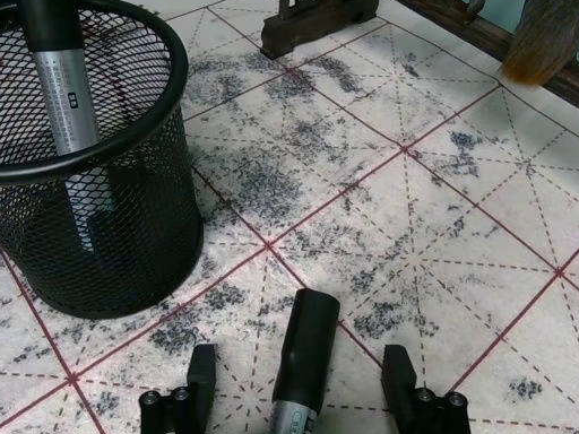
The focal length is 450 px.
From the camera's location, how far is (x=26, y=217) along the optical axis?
0.435ft

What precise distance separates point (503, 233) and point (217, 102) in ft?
0.577

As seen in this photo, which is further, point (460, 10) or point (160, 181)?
point (460, 10)

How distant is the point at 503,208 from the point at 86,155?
20.3cm

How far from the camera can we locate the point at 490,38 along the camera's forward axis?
0.743ft

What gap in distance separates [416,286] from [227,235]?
9.1 cm

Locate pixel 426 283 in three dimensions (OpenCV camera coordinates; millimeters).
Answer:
(63, 30, 205)

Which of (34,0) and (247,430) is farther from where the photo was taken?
(247,430)

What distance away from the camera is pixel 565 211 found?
9.25 inches

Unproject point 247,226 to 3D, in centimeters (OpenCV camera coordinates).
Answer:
(-2.1, 0.5, 21.8)

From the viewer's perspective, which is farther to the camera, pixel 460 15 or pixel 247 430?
pixel 460 15

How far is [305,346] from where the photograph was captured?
6.62 inches

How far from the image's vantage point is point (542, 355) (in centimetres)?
18.8

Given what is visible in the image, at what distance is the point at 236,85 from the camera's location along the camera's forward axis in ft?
0.920

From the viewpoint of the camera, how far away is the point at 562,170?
25.3 cm

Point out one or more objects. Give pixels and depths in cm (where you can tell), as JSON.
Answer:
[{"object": "black-capped water-based marker", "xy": [307, 338]}, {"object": "pen holder", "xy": [68, 174], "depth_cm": 11.6}]

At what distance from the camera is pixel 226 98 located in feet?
0.893

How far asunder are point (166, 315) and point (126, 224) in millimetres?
57
